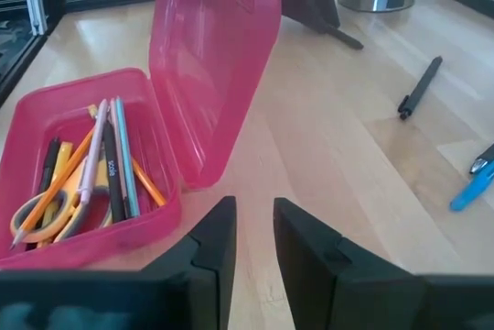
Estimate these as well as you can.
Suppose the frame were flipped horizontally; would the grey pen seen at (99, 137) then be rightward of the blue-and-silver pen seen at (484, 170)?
Yes.

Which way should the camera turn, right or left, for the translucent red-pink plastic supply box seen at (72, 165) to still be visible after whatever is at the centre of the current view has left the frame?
Left.

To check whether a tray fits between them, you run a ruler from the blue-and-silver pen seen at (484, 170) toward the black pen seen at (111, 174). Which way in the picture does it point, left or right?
Left.

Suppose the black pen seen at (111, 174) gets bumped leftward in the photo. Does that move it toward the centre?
No.

